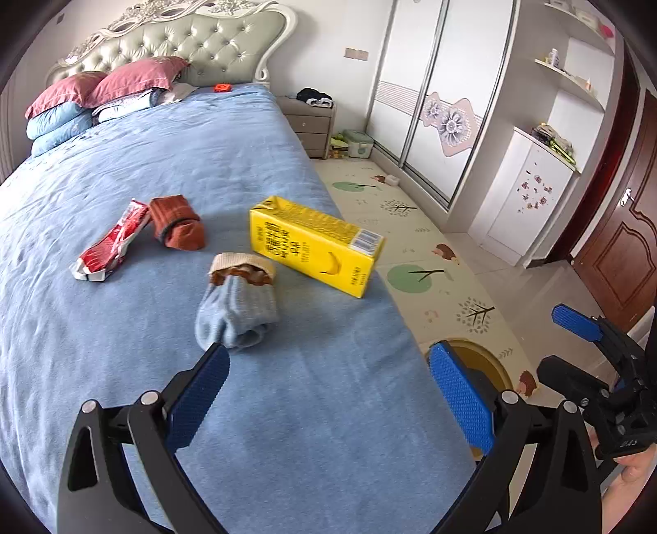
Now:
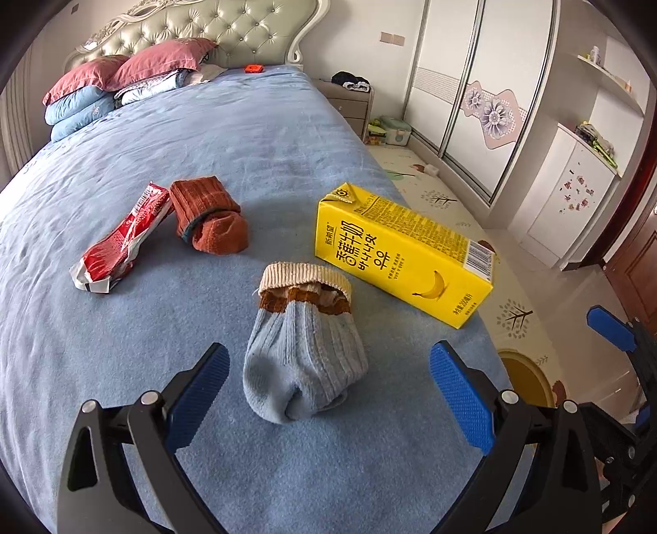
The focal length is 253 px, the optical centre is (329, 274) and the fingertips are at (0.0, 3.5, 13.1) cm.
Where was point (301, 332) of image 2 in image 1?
[232, 292]
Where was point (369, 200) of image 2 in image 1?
[287, 206]
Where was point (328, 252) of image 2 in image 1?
[260, 246]
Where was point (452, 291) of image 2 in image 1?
[345, 267]
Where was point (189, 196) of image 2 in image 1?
[163, 209]
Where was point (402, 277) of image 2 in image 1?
[311, 260]
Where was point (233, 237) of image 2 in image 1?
[194, 238]
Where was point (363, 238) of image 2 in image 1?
[281, 233]
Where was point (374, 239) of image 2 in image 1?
[287, 233]
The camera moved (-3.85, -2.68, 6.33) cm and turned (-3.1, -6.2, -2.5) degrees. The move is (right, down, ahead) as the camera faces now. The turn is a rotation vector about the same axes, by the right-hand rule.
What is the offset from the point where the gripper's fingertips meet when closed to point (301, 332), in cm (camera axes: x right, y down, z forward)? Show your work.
Match in image 1: (232, 292)
Lens distortion: small
Without the rotation = (232, 292) rotated by (3.1, 6.2, 2.5) degrees = (262, 274)
Disparity in y = 274 - 332 = -58 px
Pixels from centre = 274 - 274 = 0 px
Depth = (focal length * move down - pixels from centre * move ahead) / disparity = (253 * (-2.68) - 0 * 6.33) / (-58) = (-678.04 - 0) / (-58) = -678.04 / (-58) = 11.7 cm
Right of the camera = (x - centre x) * depth / focal length = (301 - 329) * 11.7 / 253 = -1.3 cm
Down from the camera = (y - centre y) * depth / focal length = (332 - 274) * 11.7 / 253 = 2.7 cm
From the fingertips = (right, down, depth) - fingertips = (-1.3, 2.7, 11.7) - (0.0, 3.5, 13.1) = (-1.3, -0.8, -1.4) cm
Between the fingers? maybe
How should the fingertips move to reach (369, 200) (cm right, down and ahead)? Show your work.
Match in image 1: (287, 206)
Lens distortion: too large to triangulate
Depth ≈ 16.3 cm
Right of the camera ≈ 2.6 cm
Down from the camera ≈ -5.0 cm
From the fingertips = (right, down, depth) - fingertips = (2.6, -5.0, 16.3) - (0.0, 3.5, 13.1) = (2.6, -8.5, 3.2) cm
Between the fingers? no
